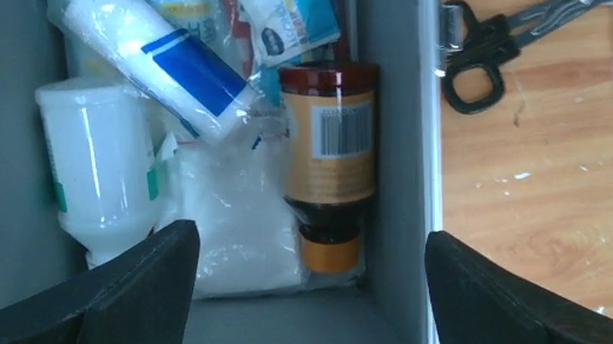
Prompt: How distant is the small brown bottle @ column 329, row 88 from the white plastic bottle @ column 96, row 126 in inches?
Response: Best guess: 3.9 inches.

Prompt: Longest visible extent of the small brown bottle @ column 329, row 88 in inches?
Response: I'd guess 3.9 inches.

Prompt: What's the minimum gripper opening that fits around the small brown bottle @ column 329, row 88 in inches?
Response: Close to 1.5 inches.

